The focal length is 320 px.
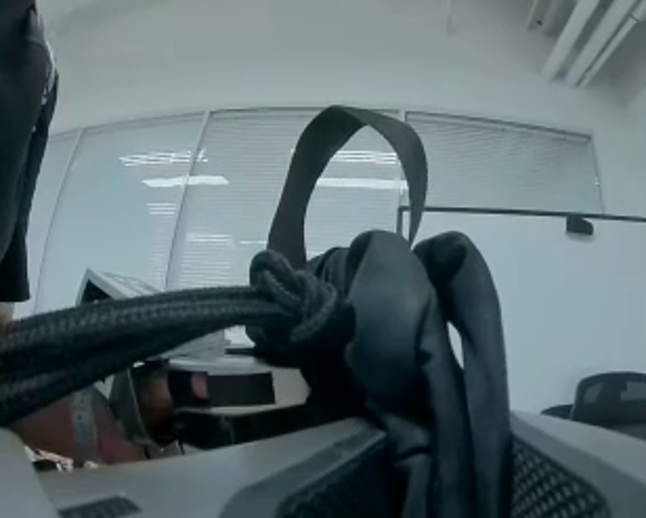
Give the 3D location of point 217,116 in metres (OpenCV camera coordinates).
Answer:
(-0.675, -0.837, 1.910)

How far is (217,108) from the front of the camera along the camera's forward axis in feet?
6.282

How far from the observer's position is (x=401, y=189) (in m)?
1.535

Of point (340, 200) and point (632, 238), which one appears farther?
point (340, 200)

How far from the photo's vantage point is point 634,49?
1.071m

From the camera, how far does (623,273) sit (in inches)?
32.57

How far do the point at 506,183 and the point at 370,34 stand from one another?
131.0cm

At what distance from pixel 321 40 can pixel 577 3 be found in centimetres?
151.9

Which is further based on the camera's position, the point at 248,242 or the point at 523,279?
the point at 248,242

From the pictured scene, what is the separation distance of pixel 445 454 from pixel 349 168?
163.5 cm

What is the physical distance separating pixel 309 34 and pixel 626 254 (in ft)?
7.291

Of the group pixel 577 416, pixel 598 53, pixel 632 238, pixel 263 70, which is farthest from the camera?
pixel 263 70

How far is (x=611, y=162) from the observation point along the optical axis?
1.230 metres

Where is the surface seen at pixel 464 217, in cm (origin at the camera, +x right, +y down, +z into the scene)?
(51.5, -16.0, 108.3)

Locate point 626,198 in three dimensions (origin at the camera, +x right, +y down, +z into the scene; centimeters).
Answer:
(161.1, -35.0, 116.9)

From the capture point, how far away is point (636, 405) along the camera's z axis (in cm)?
60.1

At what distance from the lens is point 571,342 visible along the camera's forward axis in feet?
2.802

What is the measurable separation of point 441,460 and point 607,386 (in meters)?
1.080

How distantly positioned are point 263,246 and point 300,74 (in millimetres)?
1061

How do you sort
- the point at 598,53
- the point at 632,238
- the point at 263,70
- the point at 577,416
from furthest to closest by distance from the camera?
1. the point at 263,70
2. the point at 598,53
3. the point at 632,238
4. the point at 577,416

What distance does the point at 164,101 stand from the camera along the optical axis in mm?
2057

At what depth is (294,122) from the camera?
1766 millimetres

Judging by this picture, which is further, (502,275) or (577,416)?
(502,275)
